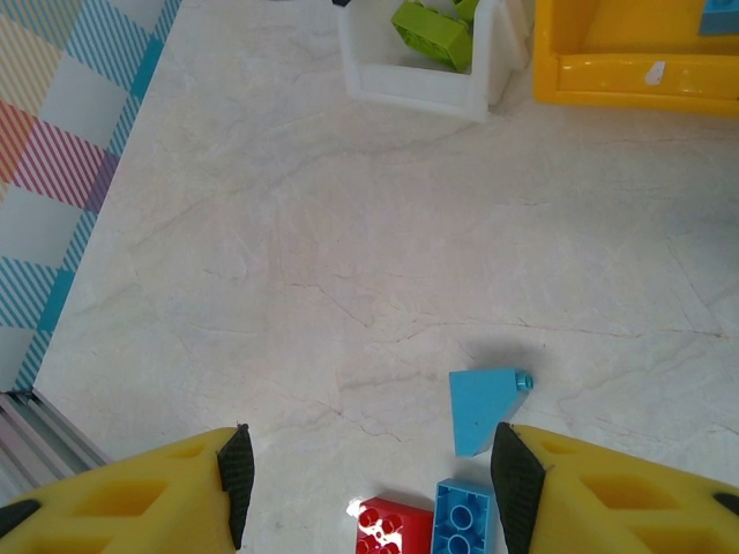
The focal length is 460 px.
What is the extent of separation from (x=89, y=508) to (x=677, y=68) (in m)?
0.298

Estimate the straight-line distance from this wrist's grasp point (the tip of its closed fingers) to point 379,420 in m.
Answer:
0.234

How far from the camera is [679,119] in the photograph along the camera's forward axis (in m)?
0.265

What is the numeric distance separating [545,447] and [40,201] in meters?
0.675

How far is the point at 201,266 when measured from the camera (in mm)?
447

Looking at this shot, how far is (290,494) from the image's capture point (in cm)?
34.0

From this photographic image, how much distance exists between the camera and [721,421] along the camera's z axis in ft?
0.742

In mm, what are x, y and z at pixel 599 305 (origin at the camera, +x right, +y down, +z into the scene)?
(139, 16, 265)

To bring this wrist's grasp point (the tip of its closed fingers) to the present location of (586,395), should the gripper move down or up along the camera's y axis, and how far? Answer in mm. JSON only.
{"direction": "down", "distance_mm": 32}

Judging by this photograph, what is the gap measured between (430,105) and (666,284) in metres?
0.186

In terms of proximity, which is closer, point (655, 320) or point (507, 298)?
point (655, 320)

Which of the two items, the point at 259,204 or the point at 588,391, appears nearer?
the point at 588,391

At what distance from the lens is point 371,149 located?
1.228 feet

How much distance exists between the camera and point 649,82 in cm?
24.3

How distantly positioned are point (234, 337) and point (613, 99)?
0.335 meters

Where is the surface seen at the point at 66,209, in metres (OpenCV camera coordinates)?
(-0.396, -0.092, 0.598)

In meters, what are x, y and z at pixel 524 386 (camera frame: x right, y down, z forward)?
(0.090, 0.060, 0.252)

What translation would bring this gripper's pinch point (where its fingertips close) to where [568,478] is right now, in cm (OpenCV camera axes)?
(2.9, -0.6, -2.7)

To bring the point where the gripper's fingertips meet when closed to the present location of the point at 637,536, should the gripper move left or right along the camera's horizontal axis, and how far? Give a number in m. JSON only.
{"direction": "right", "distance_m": 0.032}

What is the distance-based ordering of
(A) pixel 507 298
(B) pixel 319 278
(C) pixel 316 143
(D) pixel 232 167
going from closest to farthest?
(A) pixel 507 298
(B) pixel 319 278
(C) pixel 316 143
(D) pixel 232 167

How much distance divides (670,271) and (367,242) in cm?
20.0

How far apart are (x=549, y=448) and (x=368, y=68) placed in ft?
1.045

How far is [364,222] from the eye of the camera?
36.2 cm

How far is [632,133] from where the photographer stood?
0.907 feet

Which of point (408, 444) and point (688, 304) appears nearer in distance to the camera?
point (688, 304)

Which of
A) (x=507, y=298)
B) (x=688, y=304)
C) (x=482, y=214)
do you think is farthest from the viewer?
(x=482, y=214)

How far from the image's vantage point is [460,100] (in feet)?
0.980
